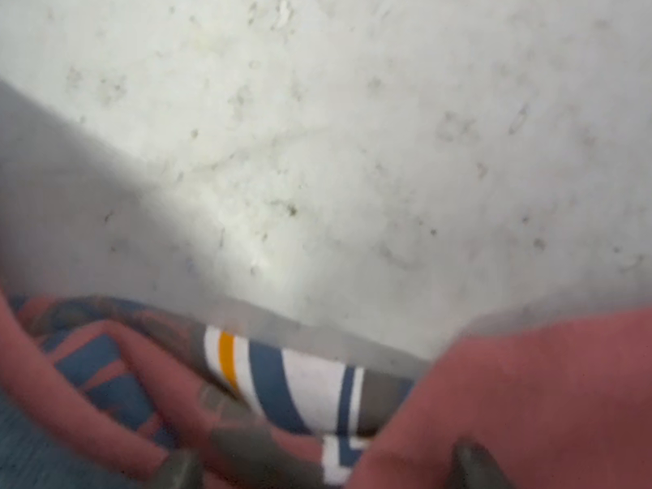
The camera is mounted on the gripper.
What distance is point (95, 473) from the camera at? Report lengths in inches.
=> 4.0
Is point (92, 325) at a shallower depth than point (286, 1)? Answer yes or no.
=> no
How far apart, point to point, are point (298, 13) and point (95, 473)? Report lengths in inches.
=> 3.4
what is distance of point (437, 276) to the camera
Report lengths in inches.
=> 4.2
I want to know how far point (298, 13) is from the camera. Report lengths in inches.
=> 4.0
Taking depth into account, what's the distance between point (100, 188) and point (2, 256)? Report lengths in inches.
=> 1.4
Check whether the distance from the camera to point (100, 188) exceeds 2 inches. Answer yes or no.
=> yes
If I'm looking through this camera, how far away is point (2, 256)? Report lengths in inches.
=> 5.3
